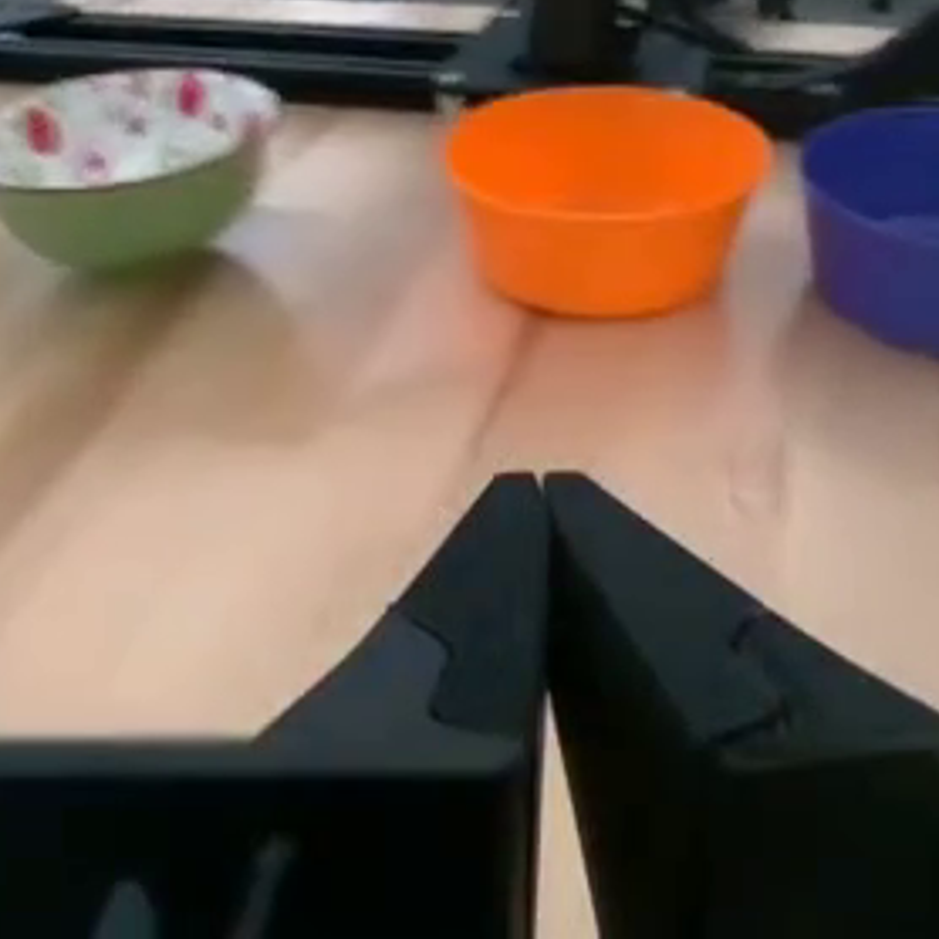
For this image, determine the depth of the patterned bowl located at [126, 194].
1) 66 inches 2) 31 inches 3) 7 inches 4) 15 inches
-> 4)
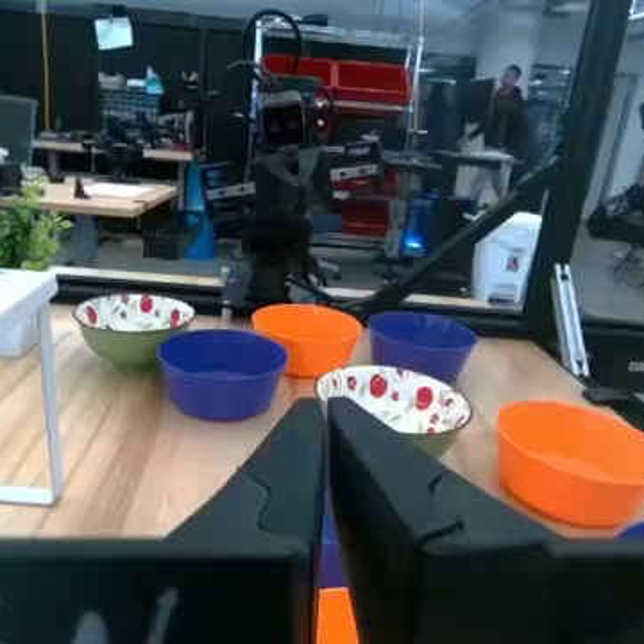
For this image, determine the depth of the blue bowl located at [220, 390].
1) 19 inches 2) 89 inches 3) 41 inches 4) 9 inches
-> 1)
